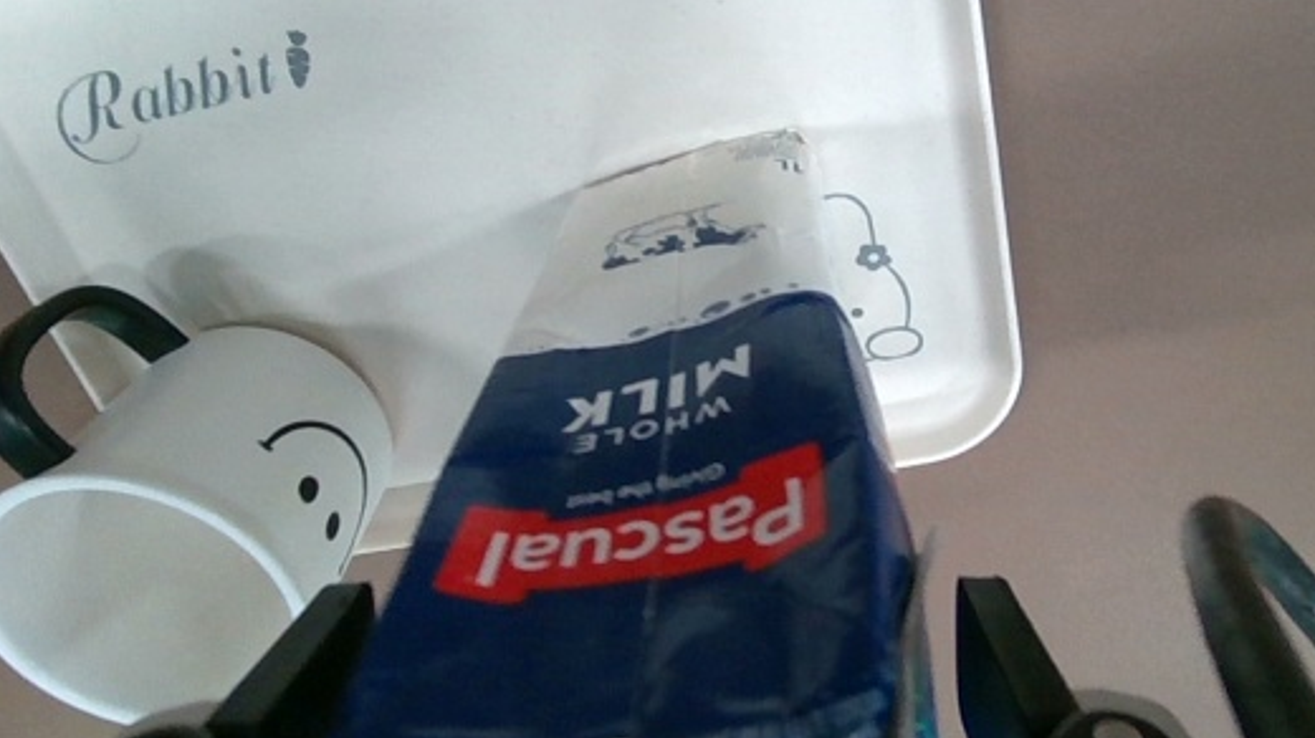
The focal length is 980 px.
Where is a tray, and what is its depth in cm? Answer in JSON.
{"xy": [312, 109], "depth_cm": 28.4}
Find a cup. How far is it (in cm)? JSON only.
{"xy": [150, 557], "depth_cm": 29.7}
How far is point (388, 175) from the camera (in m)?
0.29
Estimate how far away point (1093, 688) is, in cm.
37.6
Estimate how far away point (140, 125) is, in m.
0.29
